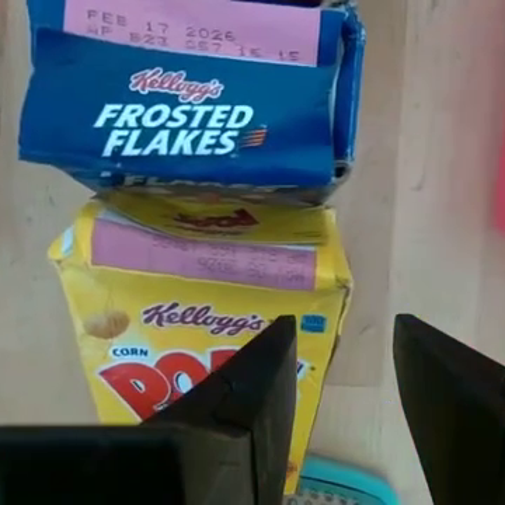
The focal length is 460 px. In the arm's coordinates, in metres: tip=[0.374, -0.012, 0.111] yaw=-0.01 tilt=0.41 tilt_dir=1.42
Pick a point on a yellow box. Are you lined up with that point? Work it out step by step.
Yellow box: at (183, 272)
Where the gripper would land: (336, 326)
Offset right in the picture ~ -0.039 m
Offset up in the picture ~ 0.014 m
Picture right, in the arm's axes = (cos(yaw), sin(yaw)) = (cos(-0.01), sin(-0.01)) = (1.000, -0.010)
Picture up, in the arm's axes = (-sin(yaw), cos(yaw)) = (0.010, 1.000)
Move = offset right * picture right + offset up * picture up = -0.039 * (1.000, -0.010) + 0.014 * (0.010, 1.000) = (-0.039, 0.014) m
Goal = tip + move = (0.374, -0.012) + (-0.039, 0.014) = (0.335, 0.002) m
Length of the move = sqrt((-0.039)**2 + 0.014**2) = 0.041 m
Lined up (within 0.02 m)? 0.041 >= 0.02, so no
